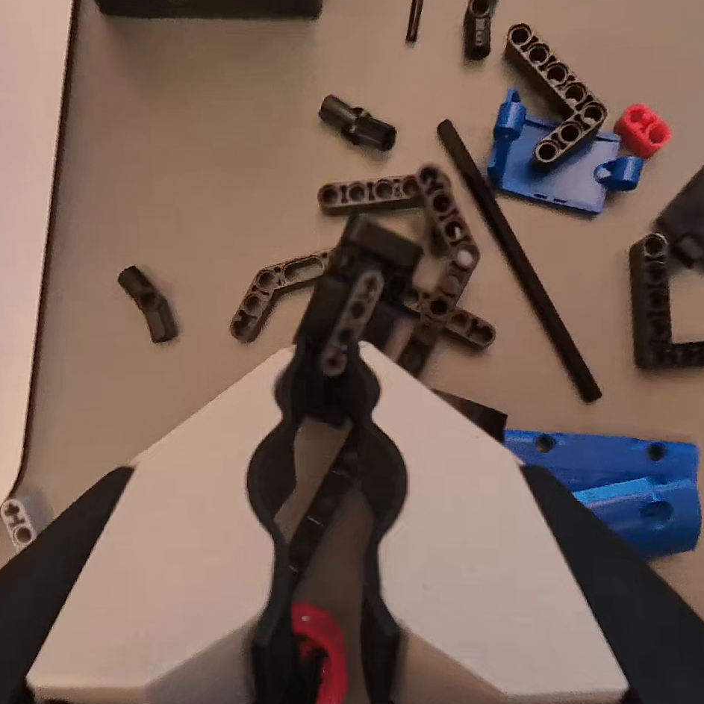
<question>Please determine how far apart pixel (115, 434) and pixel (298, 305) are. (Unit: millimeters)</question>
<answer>Approximately 71 millimeters</answer>
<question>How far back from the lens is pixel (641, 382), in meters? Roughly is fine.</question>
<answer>Approximately 0.19 meters</answer>
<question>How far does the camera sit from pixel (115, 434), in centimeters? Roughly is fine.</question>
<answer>Approximately 18 centimeters</answer>
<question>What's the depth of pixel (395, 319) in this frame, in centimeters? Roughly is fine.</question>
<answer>Approximately 18 centimeters</answer>
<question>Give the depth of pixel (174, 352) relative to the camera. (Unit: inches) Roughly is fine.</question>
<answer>Approximately 7 inches</answer>
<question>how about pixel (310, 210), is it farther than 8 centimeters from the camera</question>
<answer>Yes</answer>
